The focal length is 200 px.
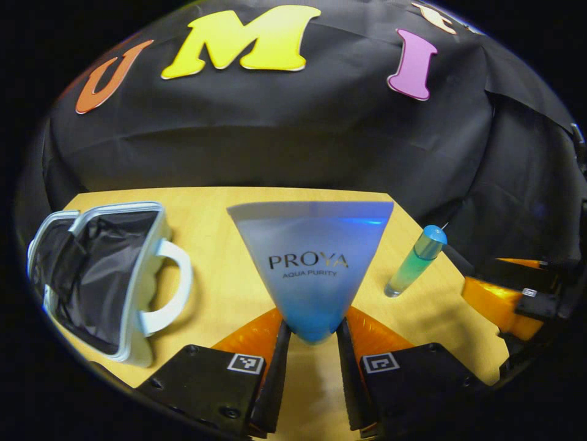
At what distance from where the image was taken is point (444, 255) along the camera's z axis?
0.373m

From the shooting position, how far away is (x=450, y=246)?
1.803 ft

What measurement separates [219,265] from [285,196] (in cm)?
27.1

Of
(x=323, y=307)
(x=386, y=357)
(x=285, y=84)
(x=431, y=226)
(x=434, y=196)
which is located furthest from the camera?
(x=434, y=196)

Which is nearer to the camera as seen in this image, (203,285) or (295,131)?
(203,285)

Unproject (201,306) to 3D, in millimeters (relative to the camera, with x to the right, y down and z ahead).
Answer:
(-126, 126, 216)

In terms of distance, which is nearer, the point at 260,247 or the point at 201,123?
the point at 260,247

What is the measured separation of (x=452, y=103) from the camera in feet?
1.086

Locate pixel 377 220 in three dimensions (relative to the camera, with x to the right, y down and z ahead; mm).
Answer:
(29, 0, 64)

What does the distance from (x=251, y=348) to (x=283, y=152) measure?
459 mm

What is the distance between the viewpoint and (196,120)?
36.5cm

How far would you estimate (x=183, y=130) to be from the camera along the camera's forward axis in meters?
0.375

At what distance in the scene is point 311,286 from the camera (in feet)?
0.253

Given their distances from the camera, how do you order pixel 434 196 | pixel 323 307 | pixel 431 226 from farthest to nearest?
pixel 434 196 > pixel 431 226 > pixel 323 307

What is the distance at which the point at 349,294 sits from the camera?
0.084 metres

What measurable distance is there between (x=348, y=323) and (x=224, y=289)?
0.642 ft

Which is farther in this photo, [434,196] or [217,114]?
[434,196]

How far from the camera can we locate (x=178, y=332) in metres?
0.175

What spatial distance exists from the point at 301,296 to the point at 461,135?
65.7cm

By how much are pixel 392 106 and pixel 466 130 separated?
0.859ft

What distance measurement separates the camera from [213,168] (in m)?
0.455

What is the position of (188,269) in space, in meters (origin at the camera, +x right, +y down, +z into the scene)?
(-0.145, 0.072, 0.231)

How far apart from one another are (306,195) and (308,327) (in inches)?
16.86
